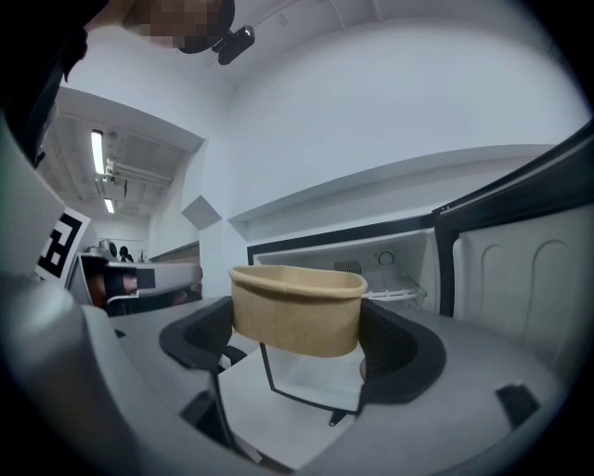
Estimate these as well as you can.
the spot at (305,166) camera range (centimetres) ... 59.2
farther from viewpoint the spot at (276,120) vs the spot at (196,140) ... spot at (196,140)
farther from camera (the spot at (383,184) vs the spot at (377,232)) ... spot at (383,184)
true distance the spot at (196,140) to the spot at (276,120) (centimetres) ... 66.5
